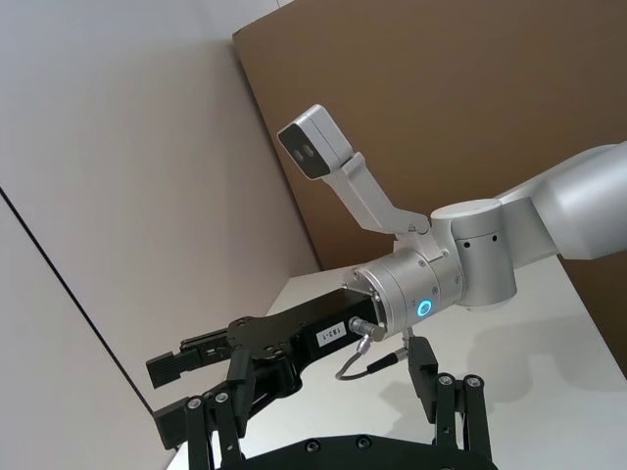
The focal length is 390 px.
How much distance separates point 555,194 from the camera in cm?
29.0

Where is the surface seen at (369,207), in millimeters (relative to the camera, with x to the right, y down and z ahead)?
(39, -16, 275)

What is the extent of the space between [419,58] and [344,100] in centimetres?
15.7

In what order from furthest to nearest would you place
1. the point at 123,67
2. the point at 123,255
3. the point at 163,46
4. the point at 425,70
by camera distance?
the point at 425,70
the point at 163,46
the point at 123,67
the point at 123,255

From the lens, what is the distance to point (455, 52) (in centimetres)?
66.0

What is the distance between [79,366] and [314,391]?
27.8cm

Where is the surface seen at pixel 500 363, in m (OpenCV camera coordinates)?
(0.214, 0.156, 0.445)

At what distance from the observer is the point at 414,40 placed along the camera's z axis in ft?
2.20

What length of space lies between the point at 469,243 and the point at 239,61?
72.3 cm

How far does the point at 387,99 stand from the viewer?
72.9 cm

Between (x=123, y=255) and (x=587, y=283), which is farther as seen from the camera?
(x=587, y=283)

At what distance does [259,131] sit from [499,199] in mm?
637

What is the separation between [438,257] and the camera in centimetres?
29.5

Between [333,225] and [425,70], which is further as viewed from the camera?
[333,225]

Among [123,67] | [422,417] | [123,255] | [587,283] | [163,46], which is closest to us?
[422,417]

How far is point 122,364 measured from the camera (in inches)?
17.62

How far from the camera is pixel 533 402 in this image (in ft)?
1.26

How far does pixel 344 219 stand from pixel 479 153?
0.31 metres

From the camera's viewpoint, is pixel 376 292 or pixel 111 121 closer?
pixel 376 292

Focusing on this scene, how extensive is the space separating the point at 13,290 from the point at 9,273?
1.6cm

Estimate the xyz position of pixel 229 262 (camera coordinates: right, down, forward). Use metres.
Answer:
(-0.149, 0.058, 0.671)

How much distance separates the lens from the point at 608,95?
62.0 cm

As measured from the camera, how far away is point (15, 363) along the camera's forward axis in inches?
13.84
